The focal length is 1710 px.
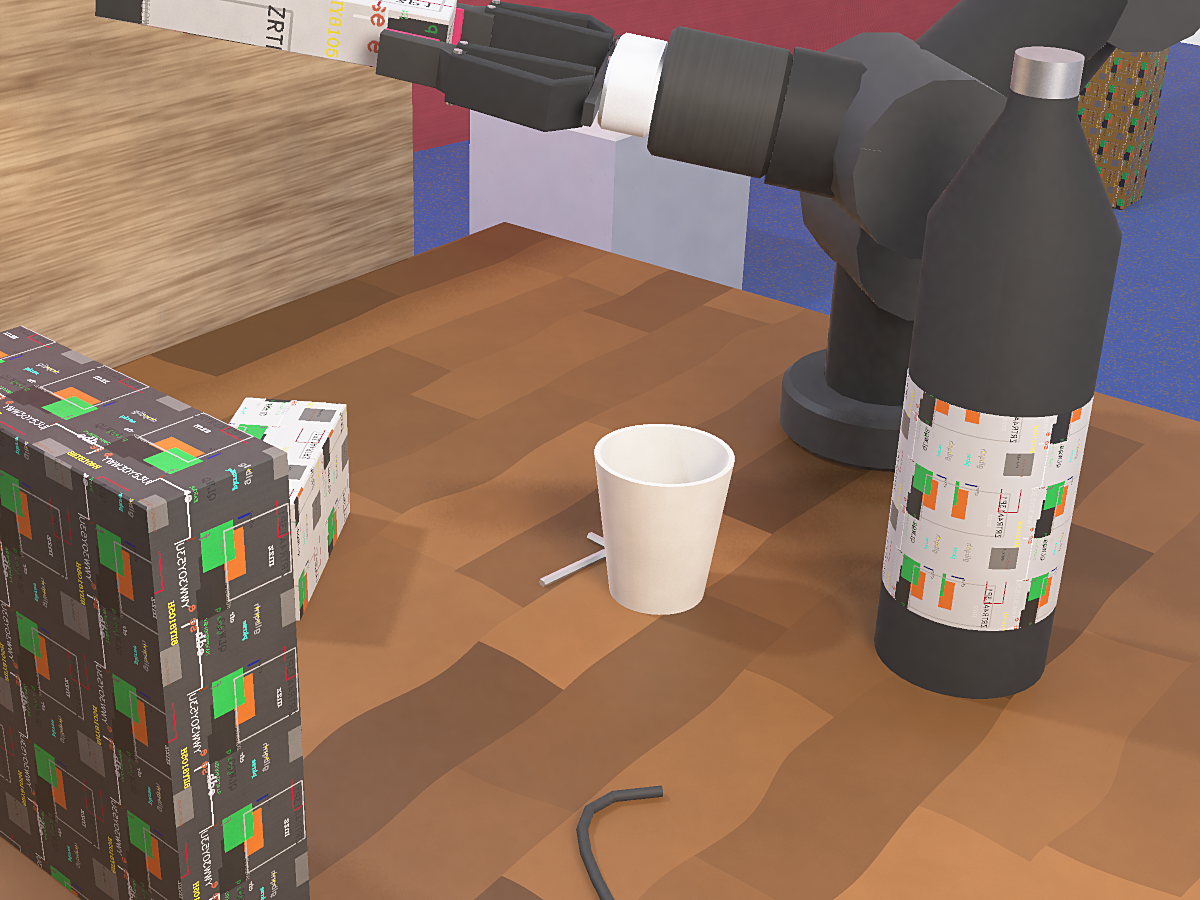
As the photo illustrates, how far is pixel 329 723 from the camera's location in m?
0.815

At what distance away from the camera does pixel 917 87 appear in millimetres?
870

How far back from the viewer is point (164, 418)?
0.628 meters

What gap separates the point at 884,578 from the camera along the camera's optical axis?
2.859ft

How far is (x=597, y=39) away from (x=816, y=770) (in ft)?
1.405

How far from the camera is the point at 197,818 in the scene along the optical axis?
632 millimetres

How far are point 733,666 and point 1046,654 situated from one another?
159mm

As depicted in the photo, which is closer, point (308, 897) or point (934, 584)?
point (308, 897)

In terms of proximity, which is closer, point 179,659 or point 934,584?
point 179,659

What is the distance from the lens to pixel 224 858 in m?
0.650

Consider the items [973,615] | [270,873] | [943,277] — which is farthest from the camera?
[973,615]

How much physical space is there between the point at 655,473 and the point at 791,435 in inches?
7.50

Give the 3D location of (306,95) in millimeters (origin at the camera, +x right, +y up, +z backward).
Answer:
(-241, 292, -1409)

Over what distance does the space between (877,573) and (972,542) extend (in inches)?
5.87

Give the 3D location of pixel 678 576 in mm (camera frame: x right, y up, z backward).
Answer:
(41, -67, -901)

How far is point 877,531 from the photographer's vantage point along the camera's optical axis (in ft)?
3.298

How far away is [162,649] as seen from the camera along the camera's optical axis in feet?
1.942
